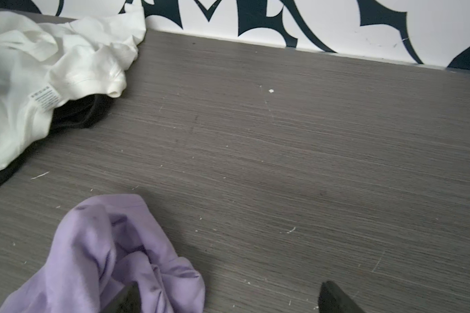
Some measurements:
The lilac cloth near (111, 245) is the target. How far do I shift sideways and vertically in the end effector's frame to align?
9.1 cm to the left, then 4.6 cm down
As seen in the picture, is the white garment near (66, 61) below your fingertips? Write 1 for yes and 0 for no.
0
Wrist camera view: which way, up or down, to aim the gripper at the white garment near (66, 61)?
up
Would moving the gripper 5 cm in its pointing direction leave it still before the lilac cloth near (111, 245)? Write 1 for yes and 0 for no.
1
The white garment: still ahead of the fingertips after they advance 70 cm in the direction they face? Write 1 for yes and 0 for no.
0
